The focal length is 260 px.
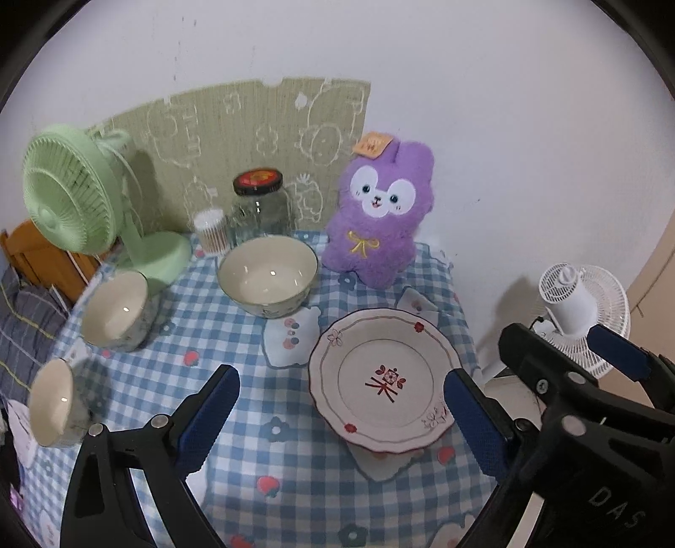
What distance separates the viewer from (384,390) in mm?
279

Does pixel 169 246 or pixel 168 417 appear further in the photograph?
pixel 169 246

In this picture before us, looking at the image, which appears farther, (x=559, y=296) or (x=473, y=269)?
(x=473, y=269)

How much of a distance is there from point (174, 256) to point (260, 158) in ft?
0.730

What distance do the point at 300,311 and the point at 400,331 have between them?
0.452ft

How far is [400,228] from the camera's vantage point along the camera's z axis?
334 mm

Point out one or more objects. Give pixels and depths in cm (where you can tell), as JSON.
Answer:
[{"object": "large bowl", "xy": [268, 274], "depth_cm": 35.0}, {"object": "small bowl", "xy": [53, 401]}, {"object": "medium bowl", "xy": [116, 310]}]

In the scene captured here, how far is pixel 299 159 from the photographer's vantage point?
0.364 meters

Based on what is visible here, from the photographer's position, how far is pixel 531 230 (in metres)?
0.443

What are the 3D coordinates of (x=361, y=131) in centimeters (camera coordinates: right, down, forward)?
(3.1, -24.4, 33.1)

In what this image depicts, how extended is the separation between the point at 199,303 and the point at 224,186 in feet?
0.680

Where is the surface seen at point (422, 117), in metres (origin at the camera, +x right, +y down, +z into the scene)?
(0.121, -0.264, 0.307)

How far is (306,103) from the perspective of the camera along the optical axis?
296 millimetres

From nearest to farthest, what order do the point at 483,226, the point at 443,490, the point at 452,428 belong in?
the point at 443,490
the point at 452,428
the point at 483,226

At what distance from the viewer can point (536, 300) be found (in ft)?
2.018

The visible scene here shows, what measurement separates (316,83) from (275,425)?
1.437 feet

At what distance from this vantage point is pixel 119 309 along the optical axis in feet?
0.916

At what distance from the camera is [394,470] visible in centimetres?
22.1
